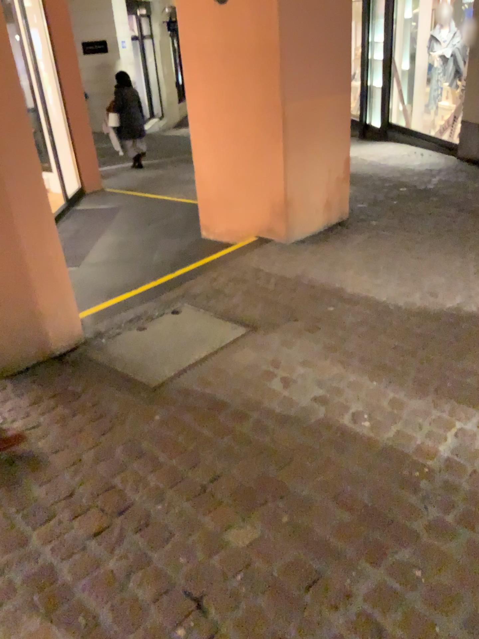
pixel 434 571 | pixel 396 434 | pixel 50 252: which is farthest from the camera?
pixel 50 252

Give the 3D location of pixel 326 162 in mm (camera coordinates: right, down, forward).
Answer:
(729, -1239, 4406)

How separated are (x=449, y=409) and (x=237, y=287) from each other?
163 cm

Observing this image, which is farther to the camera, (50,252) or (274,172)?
(274,172)

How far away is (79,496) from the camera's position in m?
1.82

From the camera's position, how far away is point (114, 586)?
1.51 meters

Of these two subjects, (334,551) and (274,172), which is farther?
(274,172)

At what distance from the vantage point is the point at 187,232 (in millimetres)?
4992

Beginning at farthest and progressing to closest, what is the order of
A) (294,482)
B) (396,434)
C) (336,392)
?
(336,392)
(396,434)
(294,482)

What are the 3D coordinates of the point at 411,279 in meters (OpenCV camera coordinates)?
(1.14, -0.22, 3.52)

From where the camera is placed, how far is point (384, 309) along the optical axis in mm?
3113

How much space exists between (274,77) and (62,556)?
128 inches

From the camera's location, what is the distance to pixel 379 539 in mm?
1642

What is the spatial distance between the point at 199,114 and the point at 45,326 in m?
2.44

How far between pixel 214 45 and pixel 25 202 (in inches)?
88.1

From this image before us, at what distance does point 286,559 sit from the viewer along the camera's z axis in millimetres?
1584

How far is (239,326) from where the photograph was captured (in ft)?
9.77

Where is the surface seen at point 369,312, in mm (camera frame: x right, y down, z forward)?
(757, -3, 3092)

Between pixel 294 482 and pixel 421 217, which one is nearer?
pixel 294 482

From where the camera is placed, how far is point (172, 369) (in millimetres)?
2596

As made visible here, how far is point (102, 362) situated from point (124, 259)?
6.34 ft

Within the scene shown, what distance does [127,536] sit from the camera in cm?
166

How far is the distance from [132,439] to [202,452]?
0.96 ft
